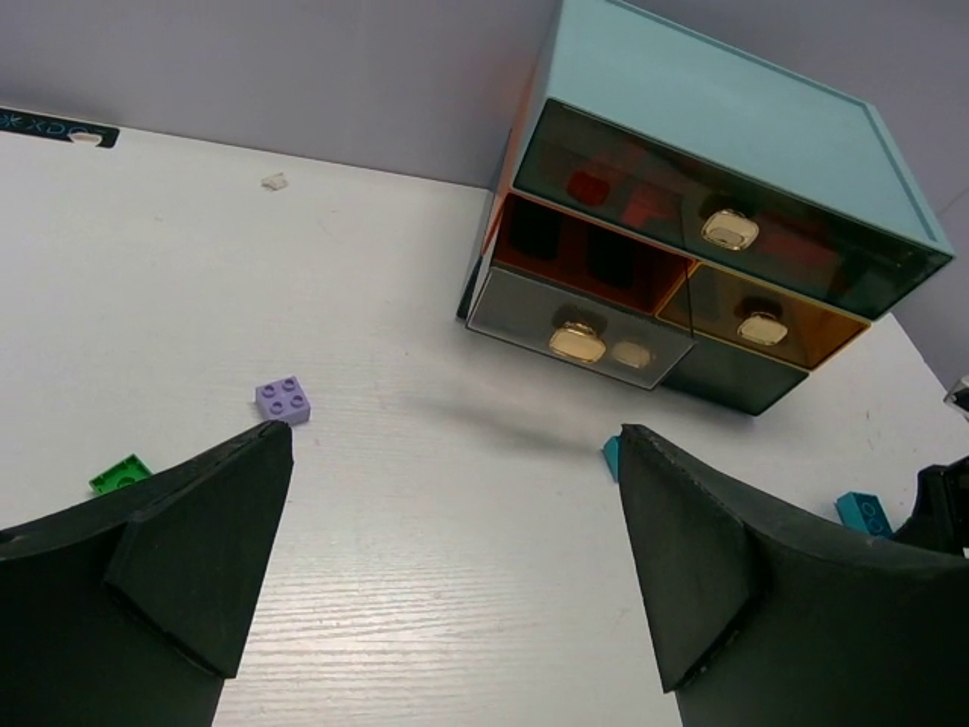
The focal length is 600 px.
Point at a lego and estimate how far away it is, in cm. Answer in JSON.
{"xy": [280, 400], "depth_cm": 44.8}
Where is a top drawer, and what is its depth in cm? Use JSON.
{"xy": [627, 180], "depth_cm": 43.3}
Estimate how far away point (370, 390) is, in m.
0.499
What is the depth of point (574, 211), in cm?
46.0
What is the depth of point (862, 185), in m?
0.463
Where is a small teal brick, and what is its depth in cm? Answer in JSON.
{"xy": [859, 511], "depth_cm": 55.0}
